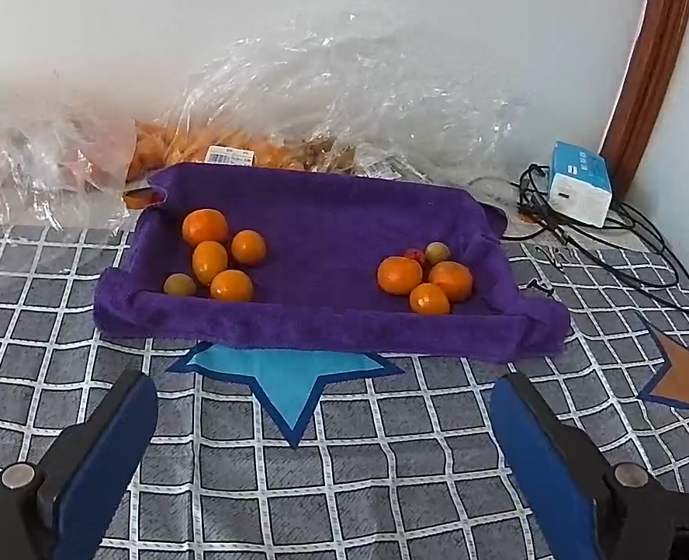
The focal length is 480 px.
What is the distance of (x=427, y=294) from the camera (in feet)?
1.31

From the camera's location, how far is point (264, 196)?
498 mm

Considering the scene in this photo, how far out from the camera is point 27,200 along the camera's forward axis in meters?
0.40

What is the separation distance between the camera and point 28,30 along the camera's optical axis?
45.0cm

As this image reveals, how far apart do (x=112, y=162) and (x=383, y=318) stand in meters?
0.32

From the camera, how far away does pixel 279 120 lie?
55.5 cm

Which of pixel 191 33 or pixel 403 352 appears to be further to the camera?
pixel 191 33

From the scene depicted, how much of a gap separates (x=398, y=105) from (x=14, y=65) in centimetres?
51.5

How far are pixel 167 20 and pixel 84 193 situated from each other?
0.811 ft

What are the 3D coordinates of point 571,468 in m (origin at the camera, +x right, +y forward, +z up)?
(0.043, 0.079, -0.036)

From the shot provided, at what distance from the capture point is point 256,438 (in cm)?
30.5

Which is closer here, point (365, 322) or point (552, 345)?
point (365, 322)

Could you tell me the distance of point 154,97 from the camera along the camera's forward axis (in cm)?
55.0

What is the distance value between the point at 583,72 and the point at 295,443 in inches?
26.86

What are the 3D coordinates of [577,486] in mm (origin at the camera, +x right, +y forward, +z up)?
(43, 74, -38)

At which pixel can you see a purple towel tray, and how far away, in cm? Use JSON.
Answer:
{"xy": [317, 323], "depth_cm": 36.0}

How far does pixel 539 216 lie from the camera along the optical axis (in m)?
0.59

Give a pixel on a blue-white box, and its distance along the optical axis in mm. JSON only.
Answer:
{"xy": [579, 183], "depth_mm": 574}

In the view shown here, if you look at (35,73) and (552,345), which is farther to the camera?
(35,73)
